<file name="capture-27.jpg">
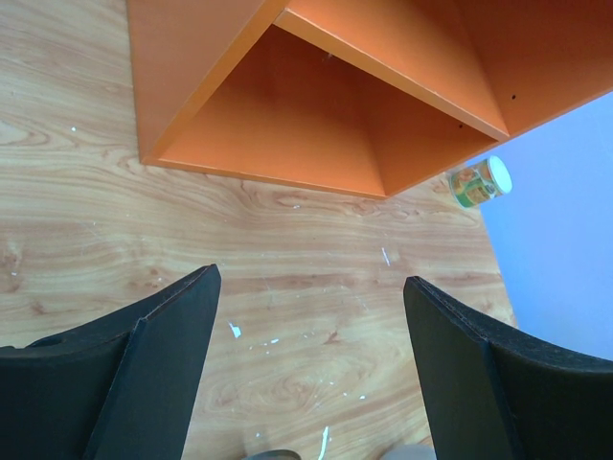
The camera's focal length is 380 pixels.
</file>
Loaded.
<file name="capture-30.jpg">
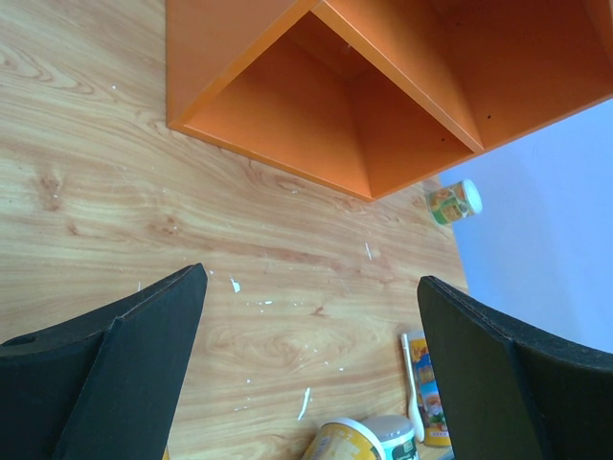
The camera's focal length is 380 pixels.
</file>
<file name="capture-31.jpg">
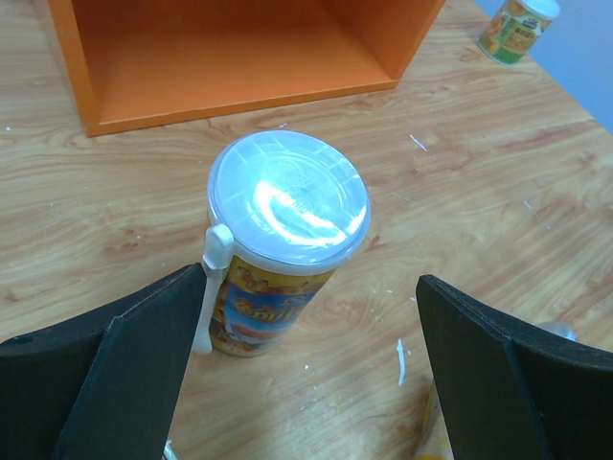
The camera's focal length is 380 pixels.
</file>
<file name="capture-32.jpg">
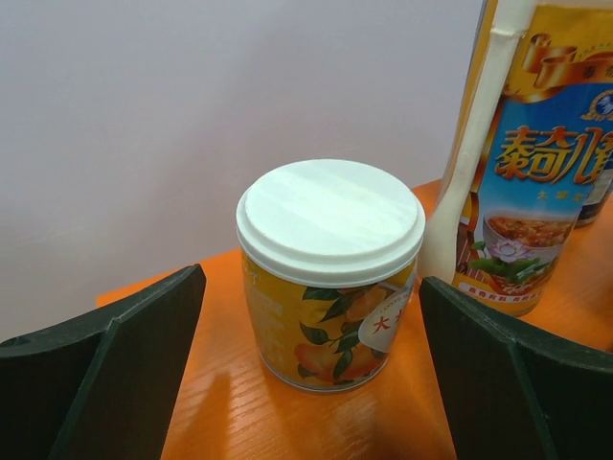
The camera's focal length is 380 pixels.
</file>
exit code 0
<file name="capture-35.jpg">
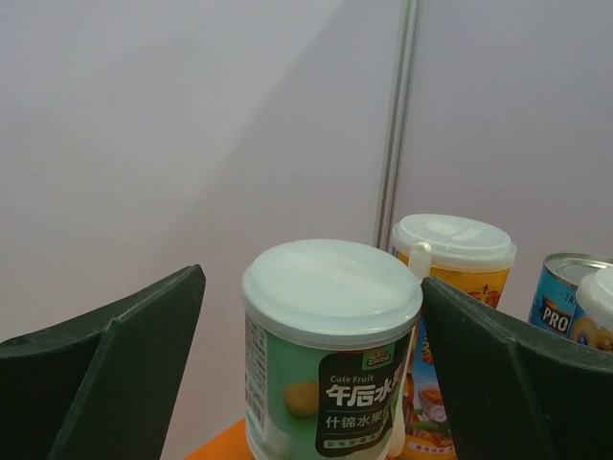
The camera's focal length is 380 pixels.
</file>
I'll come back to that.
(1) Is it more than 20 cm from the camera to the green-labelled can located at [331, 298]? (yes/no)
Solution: no
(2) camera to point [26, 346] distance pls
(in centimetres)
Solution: 6.9
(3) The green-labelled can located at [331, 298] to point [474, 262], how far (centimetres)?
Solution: 9.3
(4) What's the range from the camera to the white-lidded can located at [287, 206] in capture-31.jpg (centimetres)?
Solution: 14.1
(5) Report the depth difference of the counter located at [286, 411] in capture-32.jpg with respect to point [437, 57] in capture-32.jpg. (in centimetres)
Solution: -43.8
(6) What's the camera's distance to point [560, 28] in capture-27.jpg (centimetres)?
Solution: 37.8
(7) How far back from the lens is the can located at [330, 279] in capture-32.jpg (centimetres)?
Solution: 11.1
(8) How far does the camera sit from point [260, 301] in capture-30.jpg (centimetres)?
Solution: 37.3
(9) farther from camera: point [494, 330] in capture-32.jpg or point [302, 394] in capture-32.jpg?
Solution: point [302, 394] in capture-32.jpg
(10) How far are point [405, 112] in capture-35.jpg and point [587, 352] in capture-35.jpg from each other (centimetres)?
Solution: 77.9
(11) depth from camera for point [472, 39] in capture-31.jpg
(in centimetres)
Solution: 60.8
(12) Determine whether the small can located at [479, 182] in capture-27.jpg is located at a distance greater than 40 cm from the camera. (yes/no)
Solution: yes
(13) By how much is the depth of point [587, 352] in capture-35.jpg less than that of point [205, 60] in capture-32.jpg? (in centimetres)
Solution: 33.0
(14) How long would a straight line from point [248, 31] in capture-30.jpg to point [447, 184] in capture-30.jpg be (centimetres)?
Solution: 76.8
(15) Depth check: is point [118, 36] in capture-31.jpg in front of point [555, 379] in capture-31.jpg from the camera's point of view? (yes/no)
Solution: no
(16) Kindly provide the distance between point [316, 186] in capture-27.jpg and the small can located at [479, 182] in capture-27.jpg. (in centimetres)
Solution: 38.9
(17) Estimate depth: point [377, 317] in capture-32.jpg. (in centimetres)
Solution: 12.9
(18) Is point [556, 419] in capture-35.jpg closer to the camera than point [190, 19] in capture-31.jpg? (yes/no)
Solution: yes
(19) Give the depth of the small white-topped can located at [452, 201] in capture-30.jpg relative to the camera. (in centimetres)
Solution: 76.0
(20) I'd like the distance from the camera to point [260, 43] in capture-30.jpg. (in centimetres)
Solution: 27.4
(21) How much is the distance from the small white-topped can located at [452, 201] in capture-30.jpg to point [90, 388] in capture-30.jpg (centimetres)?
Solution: 76.6
